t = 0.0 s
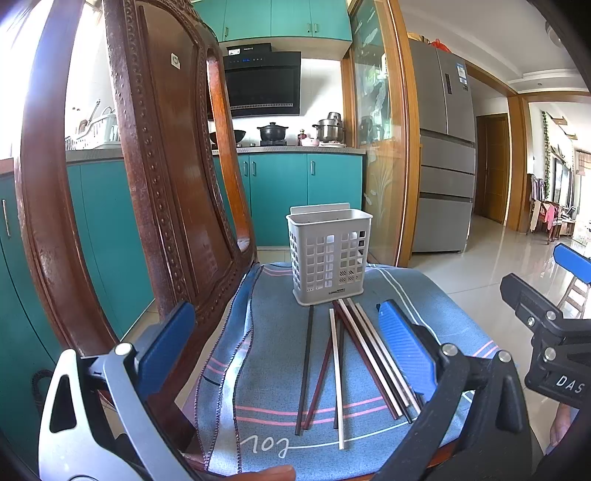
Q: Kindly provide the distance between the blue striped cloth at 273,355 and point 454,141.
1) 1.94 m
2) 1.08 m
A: 1
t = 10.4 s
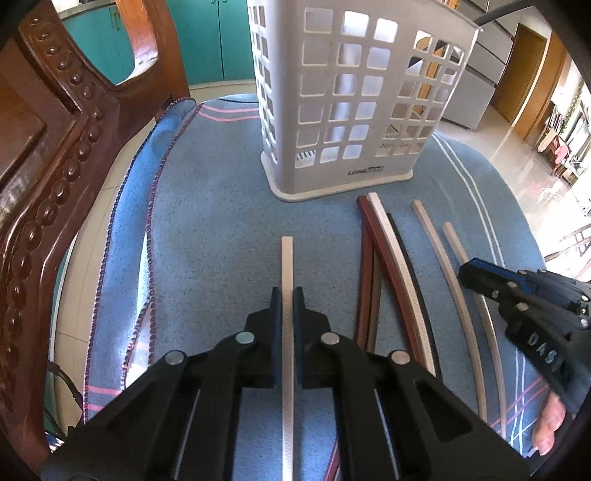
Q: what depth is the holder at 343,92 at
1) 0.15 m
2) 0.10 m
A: 2
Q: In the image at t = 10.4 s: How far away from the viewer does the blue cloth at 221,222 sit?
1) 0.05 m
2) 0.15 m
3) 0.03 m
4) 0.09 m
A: 2
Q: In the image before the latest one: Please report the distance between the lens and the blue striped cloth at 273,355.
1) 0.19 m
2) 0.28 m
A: 2
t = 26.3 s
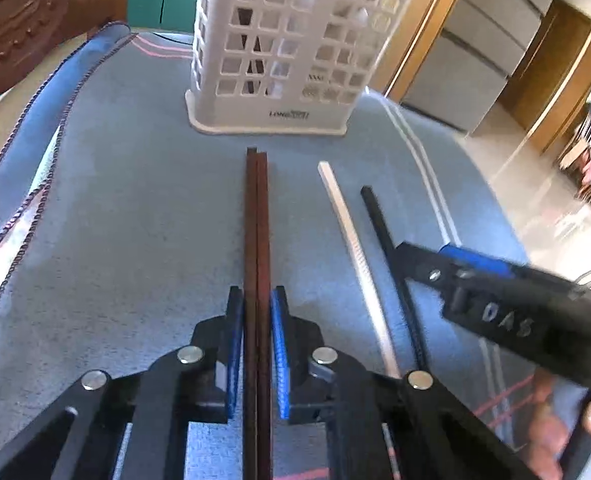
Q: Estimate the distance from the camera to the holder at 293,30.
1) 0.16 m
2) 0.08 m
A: 1
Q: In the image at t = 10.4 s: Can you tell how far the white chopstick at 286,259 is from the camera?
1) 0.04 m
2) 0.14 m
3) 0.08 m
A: 2
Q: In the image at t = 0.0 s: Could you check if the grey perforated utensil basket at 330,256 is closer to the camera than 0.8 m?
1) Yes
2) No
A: 1
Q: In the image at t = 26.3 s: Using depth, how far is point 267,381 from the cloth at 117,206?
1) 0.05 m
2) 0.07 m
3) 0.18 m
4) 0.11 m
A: 4
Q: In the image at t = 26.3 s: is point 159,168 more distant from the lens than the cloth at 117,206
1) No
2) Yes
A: 2
